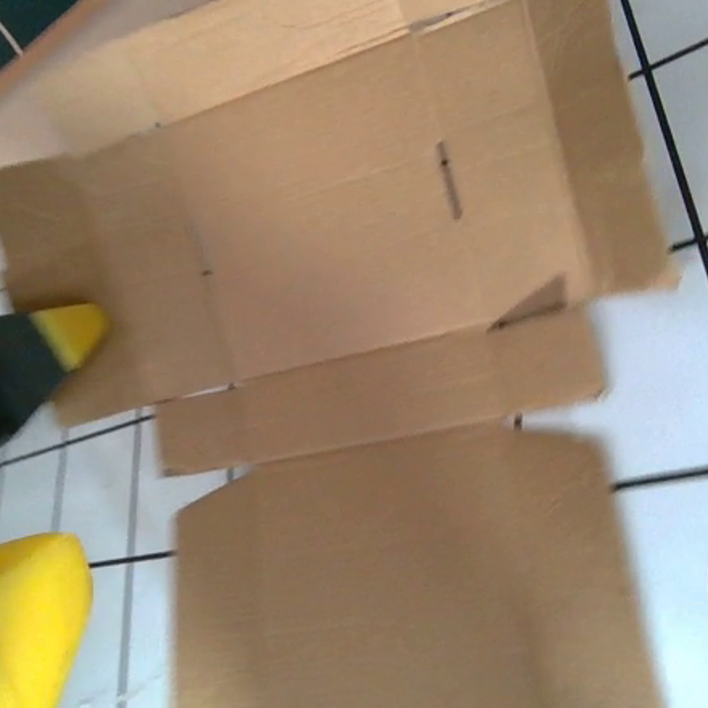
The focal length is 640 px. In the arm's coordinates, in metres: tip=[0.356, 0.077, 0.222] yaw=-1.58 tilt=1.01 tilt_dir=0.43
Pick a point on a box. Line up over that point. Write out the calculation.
Box: at (345, 200)
Spot straight below the gripper: (687, 583)
Gap right in the picture ≈ -0.122 m
Gap up in the picture ≈ 0.191 m
Picture right, in the arm's axes = (cos(yaw), sin(yaw)) = (cos(-1.58), sin(-1.58)) = (-0.009, -1.000)
Picture up, in the arm's axes = (-sin(yaw), cos(yaw)) = (1.000, -0.009)
Move = gap right × picture right + gap up × picture up = -0.122 × (-0.009, -1.000) + 0.191 × (1.000, -0.009) = (0.192, 0.120) m
Target = tip + move = (0.356, 0.077) + (0.192, 0.120) = (0.548, 0.197) m
Distance to move = √(0.192² + 0.120²) = 0.226 m
Lined up to begin with (within 0.02 m)? 0.226 ≥ 0.02, so no
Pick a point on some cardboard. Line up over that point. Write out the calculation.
Cardboard: at (444, 567)
Spot straight below the gripper: (687, 583)
Gap right in the picture ≈ -0.108 m
Gap up in the picture ≈ 0.010 m
Picture right, in the arm's axes = (cos(yaw), sin(yaw)) = (cos(-1.58), sin(-1.58)) = (-0.009, -1.000)
Picture up, in the arm's axes = (-sin(yaw), cos(yaw)) = (1.000, -0.009)
Move = gap right × picture right + gap up × picture up = -0.108 × (-0.009, -1.000) + 0.010 × (1.000, -0.009) = (0.011, 0.108) m
Target = tip + move = (0.356, 0.077) + (0.011, 0.108) = (0.367, 0.185) m
Distance to move = √(0.011² + 0.108²) = 0.109 m
Lined up to begin with (within 0.02 m)? 0.109 ≥ 0.02, so no
